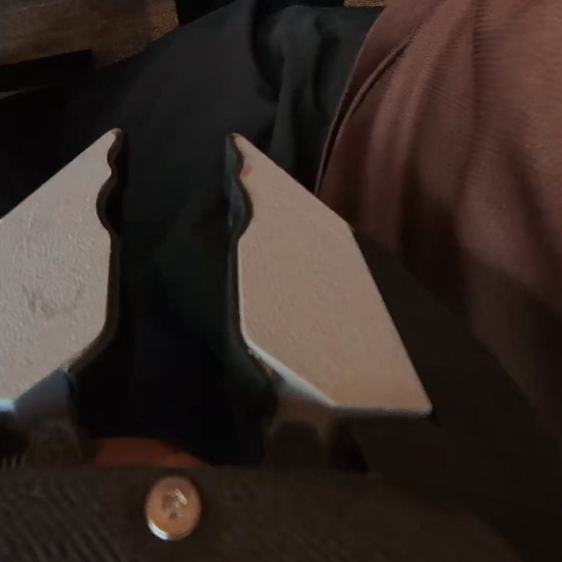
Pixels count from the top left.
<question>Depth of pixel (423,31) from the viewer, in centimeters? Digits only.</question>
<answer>19.0</answer>
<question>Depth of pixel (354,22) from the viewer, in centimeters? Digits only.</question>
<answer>25.7</answer>
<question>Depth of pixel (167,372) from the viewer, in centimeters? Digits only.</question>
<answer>21.2</answer>
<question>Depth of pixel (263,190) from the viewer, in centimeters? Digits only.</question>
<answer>10.5</answer>
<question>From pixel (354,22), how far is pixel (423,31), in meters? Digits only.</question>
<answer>0.082</answer>
